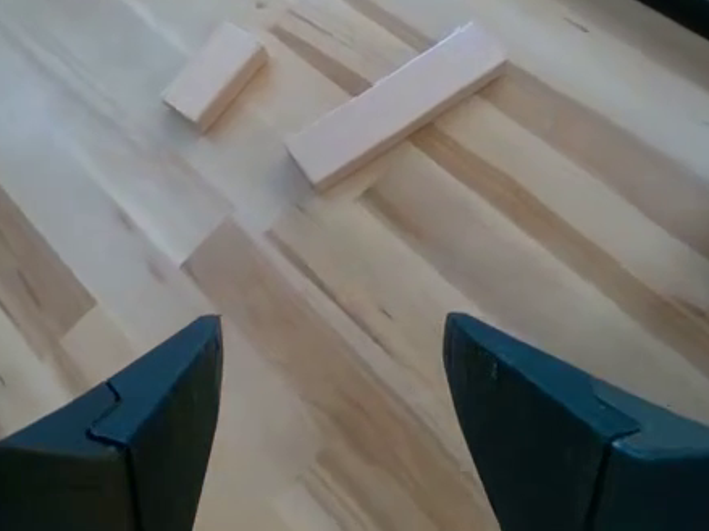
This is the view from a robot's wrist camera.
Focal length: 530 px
Q1. Ignoring the half of the frame that the small tan block near [217, 75] is missing from, which half remains to look at, left or right? Answer in JSON.
A1. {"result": "left"}

Q2. If objects are stored in an array ordered by image column, with index 0 at the left, which gets index 0: the tan wooden block near [370, 123] or the small tan block near [217, 75]? Answer in JSON.
A2. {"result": "the small tan block"}

